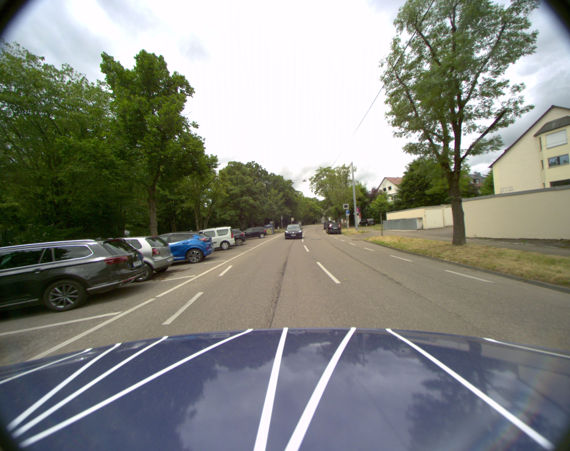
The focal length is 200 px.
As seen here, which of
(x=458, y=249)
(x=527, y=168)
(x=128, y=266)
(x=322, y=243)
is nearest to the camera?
(x=128, y=266)

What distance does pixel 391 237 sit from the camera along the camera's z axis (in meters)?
15.9

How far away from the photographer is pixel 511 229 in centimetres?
1067

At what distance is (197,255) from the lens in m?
9.02

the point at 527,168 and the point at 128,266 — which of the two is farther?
the point at 527,168

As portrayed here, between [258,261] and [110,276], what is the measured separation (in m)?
5.43

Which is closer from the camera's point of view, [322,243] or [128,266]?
[128,266]

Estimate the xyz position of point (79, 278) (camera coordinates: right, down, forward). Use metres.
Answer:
(-4.29, 1.04, 4.15)

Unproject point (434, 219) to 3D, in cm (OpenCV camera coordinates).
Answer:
(1585, -90, 2138)

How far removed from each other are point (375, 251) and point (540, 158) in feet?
96.9

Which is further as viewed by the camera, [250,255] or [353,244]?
[353,244]

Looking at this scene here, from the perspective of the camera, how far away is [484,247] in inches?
343

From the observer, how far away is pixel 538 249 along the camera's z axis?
323 inches

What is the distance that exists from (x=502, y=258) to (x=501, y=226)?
21.8 feet

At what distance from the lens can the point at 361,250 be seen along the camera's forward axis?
11.7m

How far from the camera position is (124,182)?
38.0 ft

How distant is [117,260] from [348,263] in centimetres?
742

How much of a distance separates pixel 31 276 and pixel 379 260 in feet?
33.6

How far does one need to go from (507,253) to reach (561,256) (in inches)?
58.9

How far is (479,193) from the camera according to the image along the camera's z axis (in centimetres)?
3532

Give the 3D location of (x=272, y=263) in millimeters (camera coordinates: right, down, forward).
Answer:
(-592, 1574, 8777)

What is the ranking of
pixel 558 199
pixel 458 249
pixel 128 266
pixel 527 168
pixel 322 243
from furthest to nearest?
pixel 527 168, pixel 322 243, pixel 558 199, pixel 458 249, pixel 128 266

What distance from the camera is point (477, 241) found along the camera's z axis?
37.7 feet
